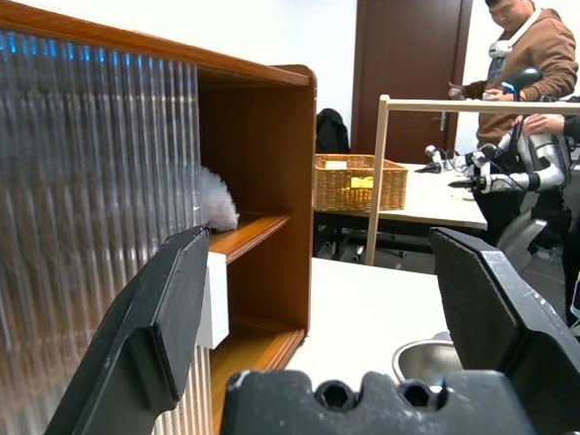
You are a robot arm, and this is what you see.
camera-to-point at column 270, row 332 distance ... 570 mm
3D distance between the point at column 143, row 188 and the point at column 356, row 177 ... 947 mm
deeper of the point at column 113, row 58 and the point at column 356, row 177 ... The point at column 356, row 177
